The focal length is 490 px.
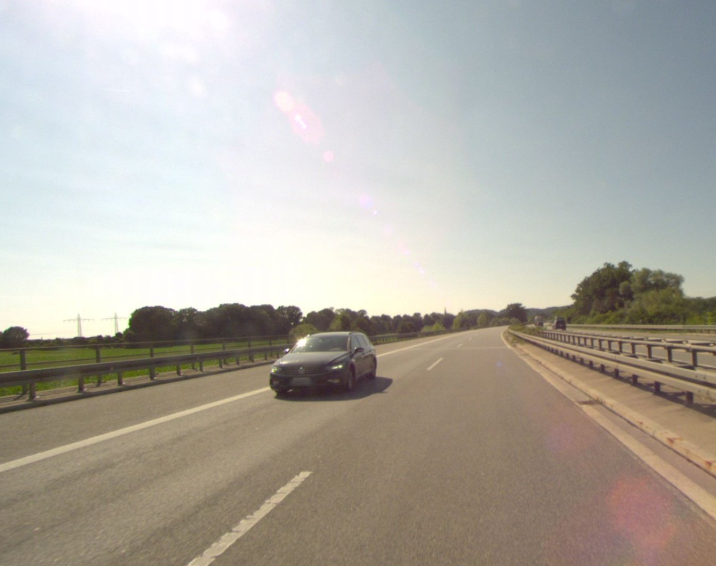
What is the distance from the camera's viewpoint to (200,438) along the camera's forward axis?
8161 millimetres

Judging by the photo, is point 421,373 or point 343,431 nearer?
point 343,431

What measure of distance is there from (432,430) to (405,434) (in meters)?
0.47

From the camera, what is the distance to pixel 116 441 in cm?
862

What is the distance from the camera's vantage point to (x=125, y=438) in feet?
28.9

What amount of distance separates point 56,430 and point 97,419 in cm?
88

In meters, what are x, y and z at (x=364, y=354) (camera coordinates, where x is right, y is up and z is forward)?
(0.29, -1.84, 12.77)

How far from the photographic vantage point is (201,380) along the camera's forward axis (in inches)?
684

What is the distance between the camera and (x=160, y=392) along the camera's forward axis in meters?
14.6

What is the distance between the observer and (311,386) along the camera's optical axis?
37.3ft

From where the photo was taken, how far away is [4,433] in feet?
31.8

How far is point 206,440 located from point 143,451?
82cm

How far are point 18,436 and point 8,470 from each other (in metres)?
2.57

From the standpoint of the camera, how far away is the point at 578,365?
1446 centimetres

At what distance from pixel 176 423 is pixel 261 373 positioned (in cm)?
912

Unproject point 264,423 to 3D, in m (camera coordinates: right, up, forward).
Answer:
(-1.55, -2.53, 9.12)

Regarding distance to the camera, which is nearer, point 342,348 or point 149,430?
point 149,430

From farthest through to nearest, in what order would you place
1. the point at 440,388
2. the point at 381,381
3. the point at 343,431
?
the point at 381,381
the point at 440,388
the point at 343,431

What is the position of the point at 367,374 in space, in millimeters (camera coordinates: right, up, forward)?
(378, -2579, 13867)

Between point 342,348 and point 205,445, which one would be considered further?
point 342,348

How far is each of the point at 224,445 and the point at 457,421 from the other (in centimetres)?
363

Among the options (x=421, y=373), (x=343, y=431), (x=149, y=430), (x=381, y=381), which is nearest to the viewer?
(x=343, y=431)

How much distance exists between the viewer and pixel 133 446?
26.0 feet
